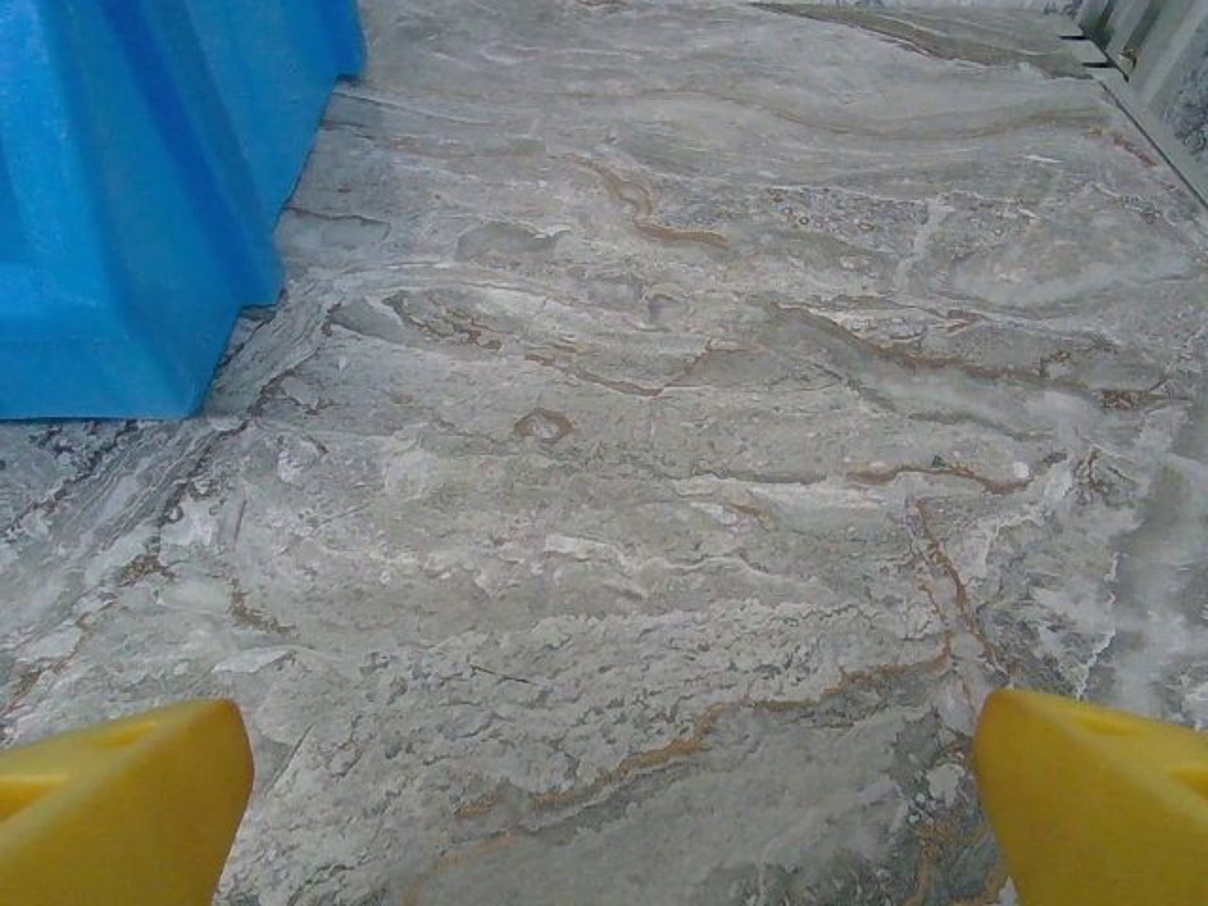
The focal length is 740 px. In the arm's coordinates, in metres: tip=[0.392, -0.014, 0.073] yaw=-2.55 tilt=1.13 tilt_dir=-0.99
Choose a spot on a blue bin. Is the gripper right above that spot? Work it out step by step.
Blue bin: pixel (161, 117)
Where the gripper would land: (608, 835)
Gap right in the image ≈ -0.098 m
Gap up in the image ≈ 0.130 m
Image right, in the arm's axes = (cos(yaw), sin(yaw)) = (cos(-2.55), sin(-2.55)) = (-0.830, -0.558)
Image up, in the arm's axes = (-sin(yaw), cos(yaw)) = (0.558, -0.830)
Move = gap right · image right + gap up · image up = -0.098 · (-0.830, -0.558) + 0.130 · (0.558, -0.830) = (0.154, -0.053) m
Goal = tip + move = (0.392, -0.014) + (0.154, -0.053) = (0.546, -0.067) m
Length of the move = √(0.154² + (-0.053)²) = 0.163 m
Lined up (within 0.02 m)? 0.163 ≥ 0.02, so no
